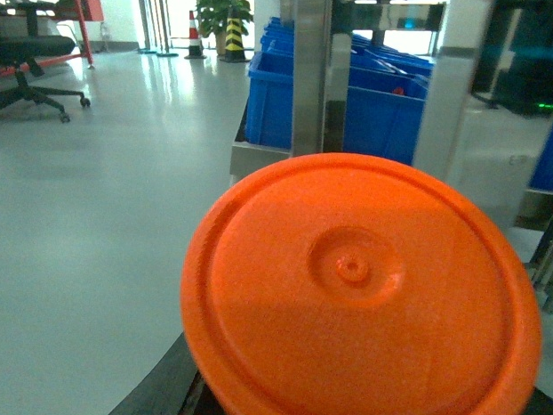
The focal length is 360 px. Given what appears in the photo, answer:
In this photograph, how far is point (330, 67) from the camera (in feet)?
2.011

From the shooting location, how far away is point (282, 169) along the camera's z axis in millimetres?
69

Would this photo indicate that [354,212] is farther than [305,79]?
No

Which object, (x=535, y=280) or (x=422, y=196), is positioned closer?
(x=422, y=196)

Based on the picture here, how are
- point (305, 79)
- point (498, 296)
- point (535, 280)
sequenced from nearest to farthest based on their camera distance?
point (498, 296), point (305, 79), point (535, 280)

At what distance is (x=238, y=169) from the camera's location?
813 millimetres

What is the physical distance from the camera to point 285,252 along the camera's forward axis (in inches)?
2.51

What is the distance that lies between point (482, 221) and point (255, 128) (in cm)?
78.4

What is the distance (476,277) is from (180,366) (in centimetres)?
5.8

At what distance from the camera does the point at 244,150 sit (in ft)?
2.585

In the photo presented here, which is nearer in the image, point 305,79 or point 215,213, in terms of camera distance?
point 215,213

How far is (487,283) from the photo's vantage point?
0.063m

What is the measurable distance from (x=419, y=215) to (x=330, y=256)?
0.018 meters

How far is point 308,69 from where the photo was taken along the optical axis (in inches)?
25.85

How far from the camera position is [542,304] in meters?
0.975

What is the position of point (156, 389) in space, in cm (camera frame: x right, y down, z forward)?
(-2.2, 3.4, 6.5)

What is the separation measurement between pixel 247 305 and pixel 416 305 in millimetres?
31

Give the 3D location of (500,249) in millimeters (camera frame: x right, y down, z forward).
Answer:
(41, 8, 64)

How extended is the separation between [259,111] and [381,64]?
772 mm

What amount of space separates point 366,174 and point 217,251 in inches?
1.24

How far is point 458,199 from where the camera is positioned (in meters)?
0.067

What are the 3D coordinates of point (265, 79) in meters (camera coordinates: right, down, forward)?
(-0.024, -0.269, 0.758)

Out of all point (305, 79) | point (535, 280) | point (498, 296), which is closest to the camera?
point (498, 296)
